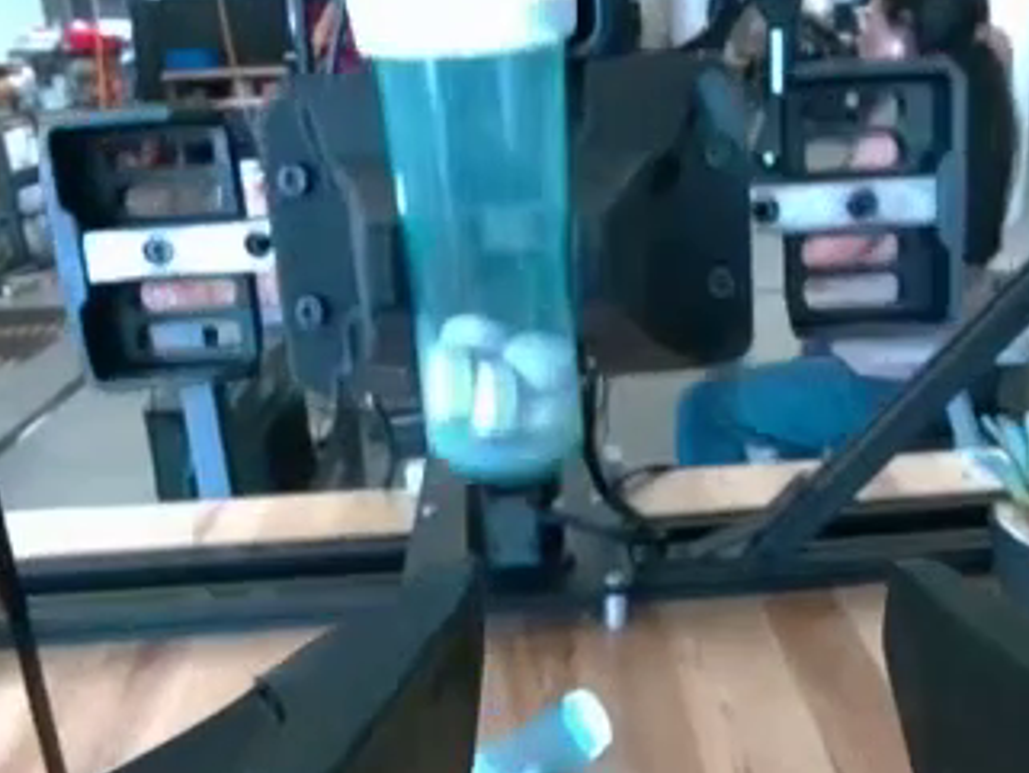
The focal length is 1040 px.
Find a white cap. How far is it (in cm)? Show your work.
Location: (463, 1)
Edges: (347, 1), (575, 1)
Span in the image = 575 - 347 = 228 px
Physical span ~ 2.6 cm
Distance from the camera = focal length * physical span / span in the image = 1040 * 2.6 / 228 = 11.9 cm
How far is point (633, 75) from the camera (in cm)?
19.4
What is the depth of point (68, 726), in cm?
49.2
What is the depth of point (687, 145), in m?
0.191
